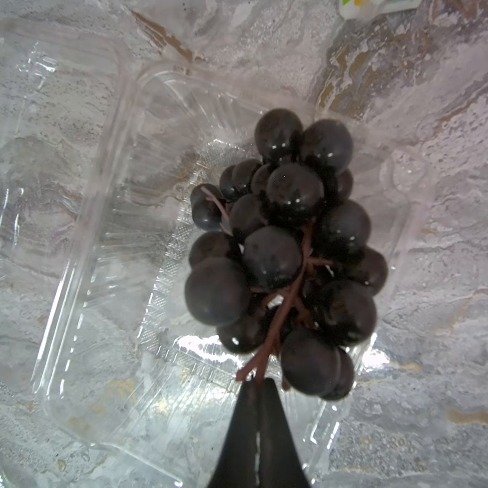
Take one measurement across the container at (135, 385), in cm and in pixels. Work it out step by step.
Real size ≈ 24.9 cm
Opposite edges: (89, 443), (225, 78)
Size in pixels = sqrt((225 - 89)^2 + (443 - 78)^2) = 390 px
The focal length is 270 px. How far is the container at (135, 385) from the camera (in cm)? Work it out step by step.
Depth = focal length * real size / size in pixels = 270 * 24.9 / 390 = 17.2 cm
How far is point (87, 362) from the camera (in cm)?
19.1
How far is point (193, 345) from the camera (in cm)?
18.1
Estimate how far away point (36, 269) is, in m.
0.191
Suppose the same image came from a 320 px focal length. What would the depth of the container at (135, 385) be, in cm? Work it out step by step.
Depth = focal length * real size / size in pixels = 320 * 24.9 / 390 = 20.4 cm
